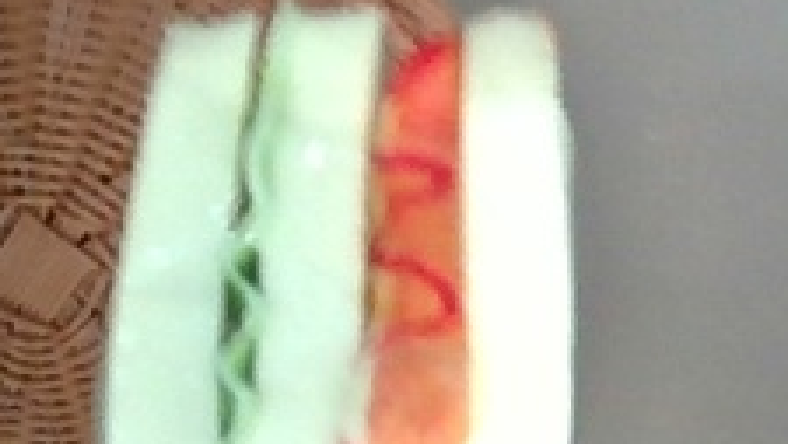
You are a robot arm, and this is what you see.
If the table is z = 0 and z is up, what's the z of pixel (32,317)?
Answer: 0.7 inches
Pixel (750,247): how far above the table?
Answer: 0.0 inches
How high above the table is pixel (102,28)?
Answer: 0.7 inches
